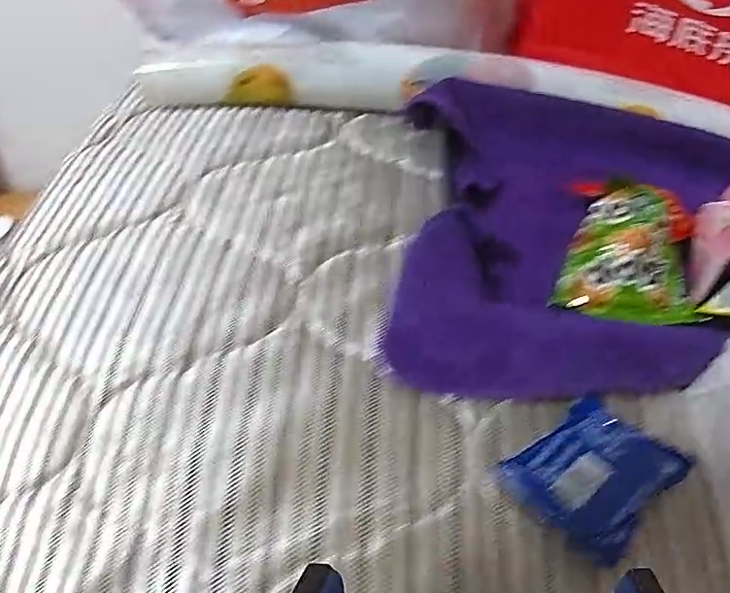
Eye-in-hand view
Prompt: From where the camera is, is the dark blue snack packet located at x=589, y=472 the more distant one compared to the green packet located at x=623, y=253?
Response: No.

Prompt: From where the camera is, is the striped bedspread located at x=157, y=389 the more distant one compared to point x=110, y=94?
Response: No.

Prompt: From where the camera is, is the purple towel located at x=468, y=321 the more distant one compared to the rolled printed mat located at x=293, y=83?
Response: No.

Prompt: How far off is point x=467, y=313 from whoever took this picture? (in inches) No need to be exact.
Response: Point x=467, y=313 sits about 8 in away.

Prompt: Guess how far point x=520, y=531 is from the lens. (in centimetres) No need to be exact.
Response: It's about 19 cm away.

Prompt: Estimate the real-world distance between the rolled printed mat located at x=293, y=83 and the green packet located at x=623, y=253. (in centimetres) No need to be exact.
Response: That's roughly 23 cm.

